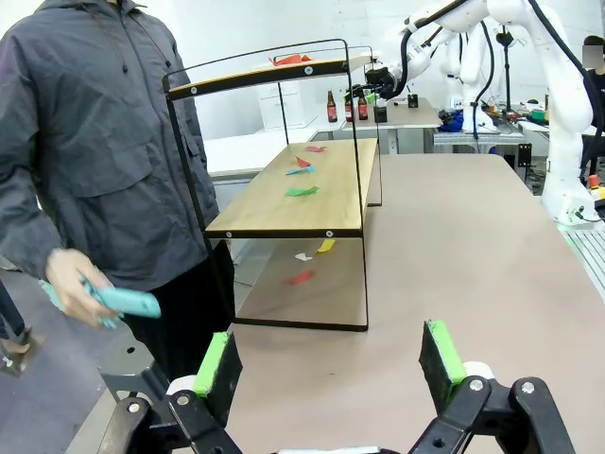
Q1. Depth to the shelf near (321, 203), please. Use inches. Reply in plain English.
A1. From the viewpoint of this photo, the shelf near (321, 203) is 17.6 in away.

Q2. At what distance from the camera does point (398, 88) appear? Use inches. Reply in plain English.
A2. Point (398, 88) lies at roughly 40.9 in from the camera.

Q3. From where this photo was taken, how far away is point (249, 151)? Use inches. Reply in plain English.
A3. From the lens, point (249, 151) is about 55.5 in away.

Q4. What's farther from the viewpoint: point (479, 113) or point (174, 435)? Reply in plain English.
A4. Of point (479, 113) and point (174, 435), the one sitting further away is point (479, 113).

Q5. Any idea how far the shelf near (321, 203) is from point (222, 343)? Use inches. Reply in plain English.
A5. From the shelf near (321, 203) to point (222, 343) it is 13.2 in.

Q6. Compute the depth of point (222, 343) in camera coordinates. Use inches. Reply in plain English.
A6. In this image, the depth of point (222, 343) is roughly 5.0 in.

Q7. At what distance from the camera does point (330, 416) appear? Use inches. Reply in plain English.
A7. Point (330, 416) sits 13.5 in from the camera.

